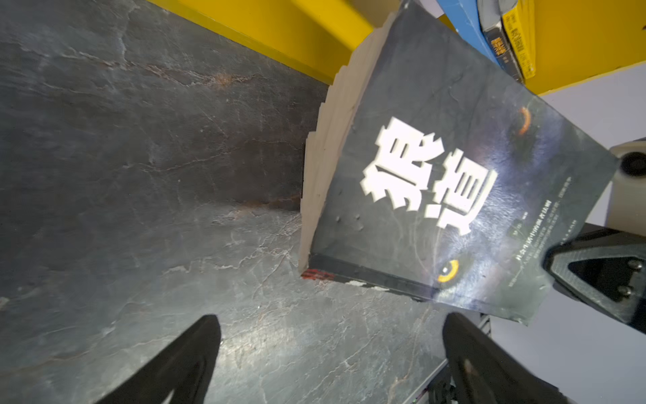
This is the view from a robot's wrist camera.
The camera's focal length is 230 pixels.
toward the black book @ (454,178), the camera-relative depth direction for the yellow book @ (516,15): closer
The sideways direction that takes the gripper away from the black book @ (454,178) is left.
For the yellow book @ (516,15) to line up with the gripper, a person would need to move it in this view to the left.
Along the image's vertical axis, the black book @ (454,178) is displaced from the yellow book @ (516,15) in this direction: down.
